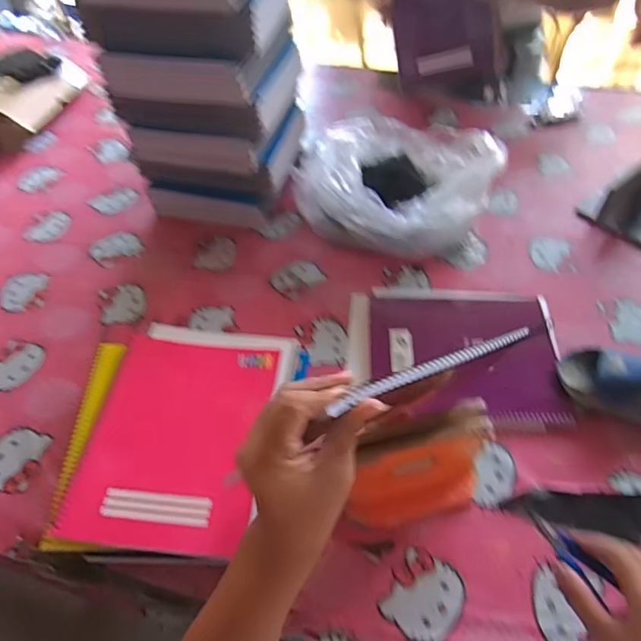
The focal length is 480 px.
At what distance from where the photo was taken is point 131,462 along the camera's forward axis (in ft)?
1.781

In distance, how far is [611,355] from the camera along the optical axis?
0.598 metres

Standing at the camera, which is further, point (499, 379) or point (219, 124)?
point (219, 124)

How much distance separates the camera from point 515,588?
0.477 m

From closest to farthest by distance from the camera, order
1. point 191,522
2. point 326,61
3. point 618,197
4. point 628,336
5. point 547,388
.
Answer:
1. point 191,522
2. point 547,388
3. point 628,336
4. point 618,197
5. point 326,61

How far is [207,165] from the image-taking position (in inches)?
29.69

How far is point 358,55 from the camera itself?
180.0cm

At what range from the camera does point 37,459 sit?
58.0 centimetres

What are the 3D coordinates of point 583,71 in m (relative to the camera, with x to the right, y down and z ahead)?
(0.941, -0.889, 1.708)

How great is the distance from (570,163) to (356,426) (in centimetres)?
86.5

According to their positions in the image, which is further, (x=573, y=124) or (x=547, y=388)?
(x=573, y=124)

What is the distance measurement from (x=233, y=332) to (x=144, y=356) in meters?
0.132

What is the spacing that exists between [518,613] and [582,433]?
0.732 feet

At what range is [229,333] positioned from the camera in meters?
0.683

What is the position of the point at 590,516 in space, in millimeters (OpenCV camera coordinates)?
(296, 215, 524)

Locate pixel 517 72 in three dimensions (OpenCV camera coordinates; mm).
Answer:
(518, -652, 1256)

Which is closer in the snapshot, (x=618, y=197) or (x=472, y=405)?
(x=472, y=405)

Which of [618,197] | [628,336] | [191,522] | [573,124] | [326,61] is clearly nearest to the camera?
[191,522]

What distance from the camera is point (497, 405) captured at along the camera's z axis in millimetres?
596

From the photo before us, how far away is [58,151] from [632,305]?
3.669ft

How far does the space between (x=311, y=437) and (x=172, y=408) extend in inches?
13.27

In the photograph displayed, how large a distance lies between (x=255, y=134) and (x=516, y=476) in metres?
0.581

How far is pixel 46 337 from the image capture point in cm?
70.1
